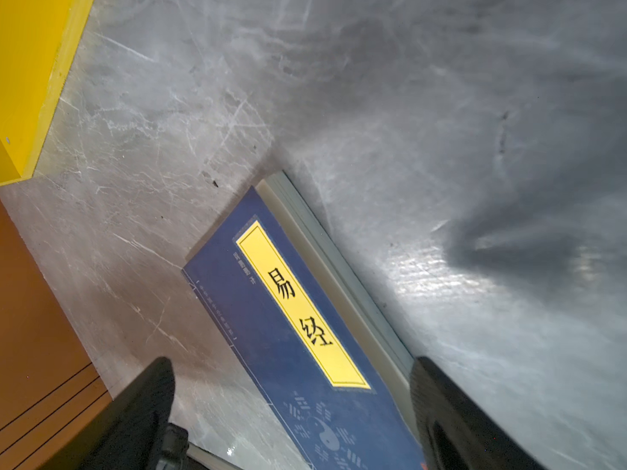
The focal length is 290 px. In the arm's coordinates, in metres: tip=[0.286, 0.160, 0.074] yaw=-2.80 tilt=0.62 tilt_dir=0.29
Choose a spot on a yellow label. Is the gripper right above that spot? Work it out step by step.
Yellow label: at (304, 309)
Where the gripper would land: (356, 277)
Error right in the picture ≈ -0.021 m
Error up in the picture ≈ -0.020 m
Picture right, in the arm's axes = (cos(yaw), sin(yaw)) = (cos(-2.80), sin(-2.80)) = (-0.942, -0.335)
Picture up, in the arm's axes = (-sin(yaw), cos(yaw)) = (0.335, -0.942)
Move = error right × picture right + error up × picture up = -0.021 × (-0.942, -0.335) + (-0.020) × (0.335, -0.942) = (0.013, 0.026) m
Goal = tip + move = (0.286, 0.160) + (0.013, 0.026) = (0.299, 0.186) m
Length of the move = √(0.013² + 0.026²) = 0.029 m
Lined up (within 0.02 m)? 0.029 ≥ 0.02, so no
